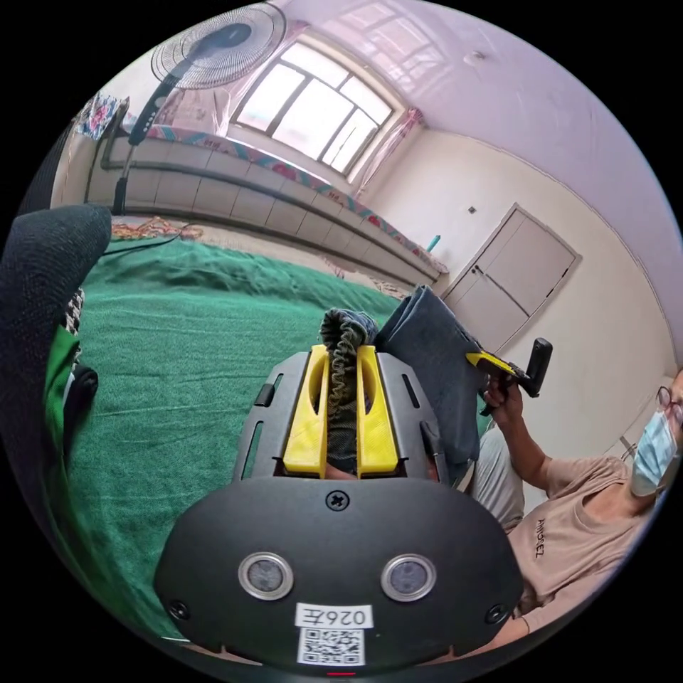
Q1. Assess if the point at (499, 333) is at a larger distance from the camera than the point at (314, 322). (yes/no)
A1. yes

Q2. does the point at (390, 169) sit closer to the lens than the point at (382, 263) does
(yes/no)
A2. no

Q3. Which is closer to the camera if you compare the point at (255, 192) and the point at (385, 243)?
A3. the point at (255, 192)

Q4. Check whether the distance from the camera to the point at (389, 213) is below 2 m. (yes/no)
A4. no

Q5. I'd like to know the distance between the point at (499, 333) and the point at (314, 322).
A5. 3.58 m

